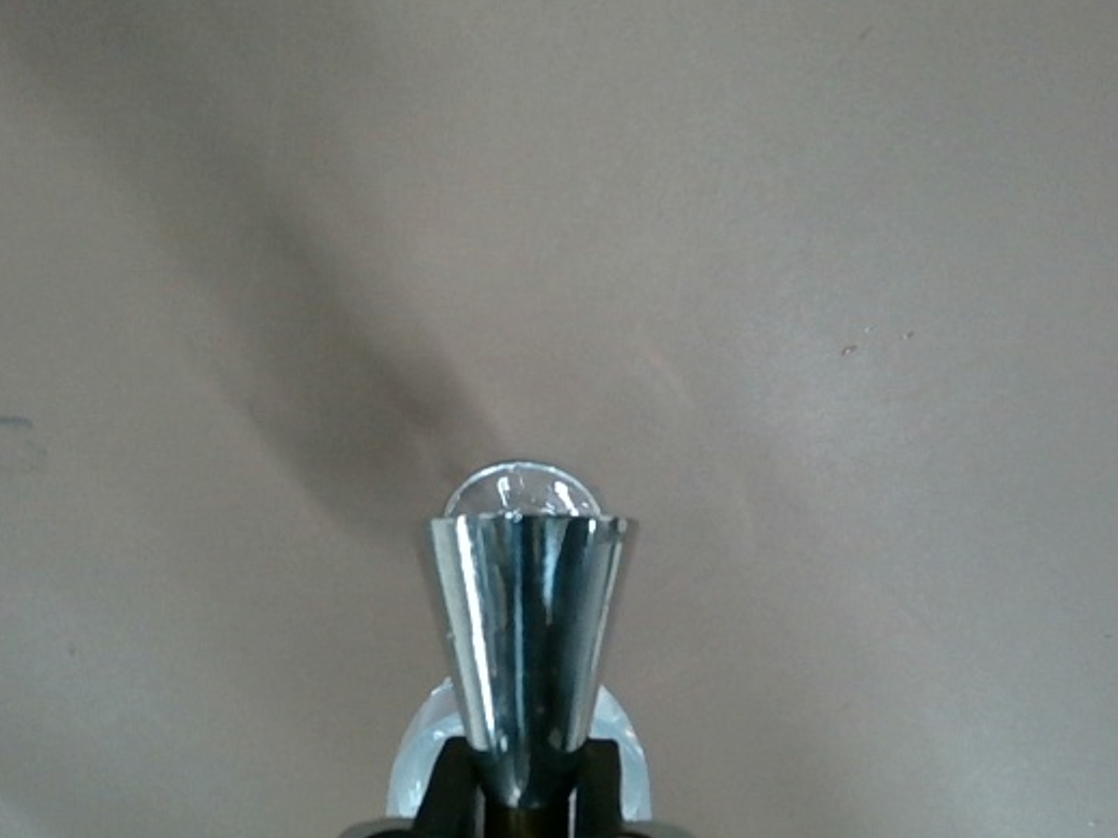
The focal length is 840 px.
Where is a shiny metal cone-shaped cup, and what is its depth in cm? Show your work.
Position in the image: (523, 569)
Edge pixels: (446, 620), (599, 650)
Apparent size = √((599 − 446)² + (650 − 620)²) = 156 px
True size ≈ 2.5 cm
Depth = focal length × true size / apparent size = 840 × 2.5 / 156 = 13.5 cm
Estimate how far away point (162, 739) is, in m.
0.422
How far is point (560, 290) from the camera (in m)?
0.311
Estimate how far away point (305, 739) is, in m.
0.428
